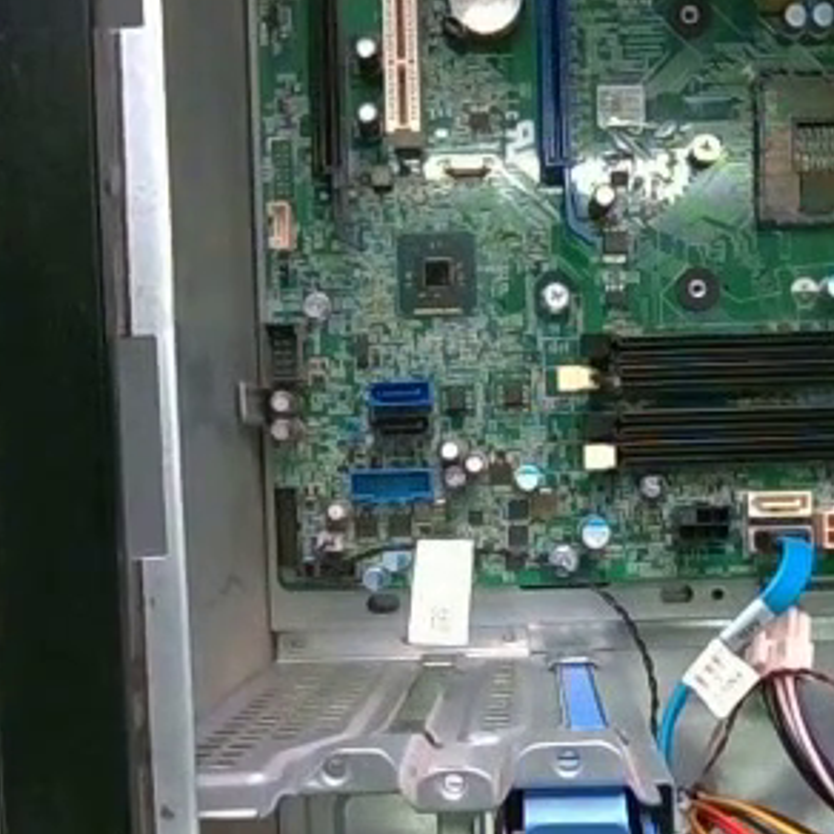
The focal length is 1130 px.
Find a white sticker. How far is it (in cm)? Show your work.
Position in the image: (441, 561)
Edge pixels: (438, 647), (444, 541)
Apparent span = sqrt((444 - 438)^2 + (647 - 541)^2) = 106 px
True span: about 2.5 cm
Depth = focal length * true span / apparent span = 1130 * 2.5 / 106 = 26.7 cm
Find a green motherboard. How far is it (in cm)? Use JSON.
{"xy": [598, 132], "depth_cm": 31.0}
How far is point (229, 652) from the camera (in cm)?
28.1
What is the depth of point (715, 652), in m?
0.266
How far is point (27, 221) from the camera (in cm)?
15.6
